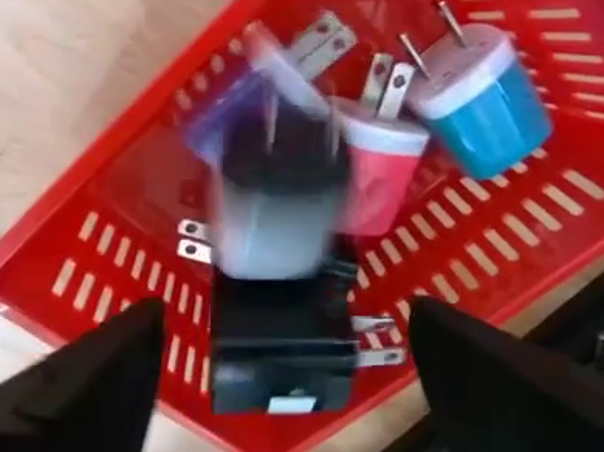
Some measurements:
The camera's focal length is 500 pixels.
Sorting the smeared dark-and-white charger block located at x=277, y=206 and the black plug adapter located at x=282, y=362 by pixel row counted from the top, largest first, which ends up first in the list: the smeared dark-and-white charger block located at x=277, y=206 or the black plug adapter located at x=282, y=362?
the black plug adapter
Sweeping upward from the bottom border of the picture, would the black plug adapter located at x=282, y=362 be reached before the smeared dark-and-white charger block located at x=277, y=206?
yes
